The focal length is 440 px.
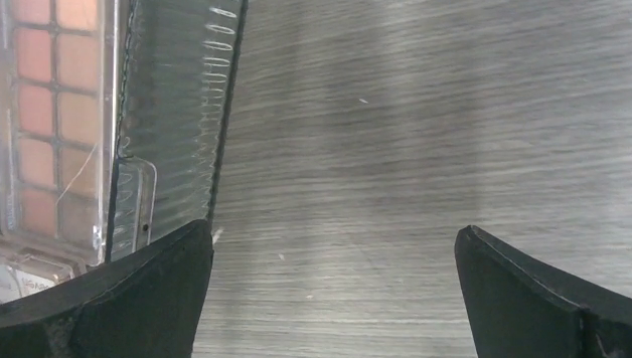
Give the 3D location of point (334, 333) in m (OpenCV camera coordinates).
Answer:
(0.010, 0.077, 0.217)

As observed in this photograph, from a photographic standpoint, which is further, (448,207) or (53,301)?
(448,207)

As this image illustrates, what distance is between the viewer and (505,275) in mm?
102

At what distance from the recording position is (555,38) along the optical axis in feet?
0.523

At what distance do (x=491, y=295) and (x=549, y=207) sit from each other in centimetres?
7.9

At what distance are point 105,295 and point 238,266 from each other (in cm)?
14.7

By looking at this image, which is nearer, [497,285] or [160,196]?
[497,285]

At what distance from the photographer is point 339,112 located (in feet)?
0.642

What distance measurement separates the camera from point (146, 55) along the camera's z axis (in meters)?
0.157

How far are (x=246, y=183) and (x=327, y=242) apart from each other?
5.0cm

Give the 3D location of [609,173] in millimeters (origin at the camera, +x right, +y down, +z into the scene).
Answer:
(113, -2, 160)

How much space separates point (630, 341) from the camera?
5.8cm

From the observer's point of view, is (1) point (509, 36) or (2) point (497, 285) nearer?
(2) point (497, 285)

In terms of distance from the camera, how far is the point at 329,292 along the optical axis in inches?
8.42

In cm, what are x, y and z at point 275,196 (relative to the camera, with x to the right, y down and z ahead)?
(-2.0, 0.9, 21.5)

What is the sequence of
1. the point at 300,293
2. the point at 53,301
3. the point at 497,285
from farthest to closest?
the point at 300,293
the point at 497,285
the point at 53,301

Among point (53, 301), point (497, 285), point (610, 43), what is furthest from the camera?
point (610, 43)

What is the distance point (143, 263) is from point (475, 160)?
0.132 meters

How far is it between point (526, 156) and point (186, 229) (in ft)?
0.432

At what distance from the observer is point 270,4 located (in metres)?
0.199

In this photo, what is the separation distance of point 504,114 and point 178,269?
0.134 m

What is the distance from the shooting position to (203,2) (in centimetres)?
17.8

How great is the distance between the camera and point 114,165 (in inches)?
6.25
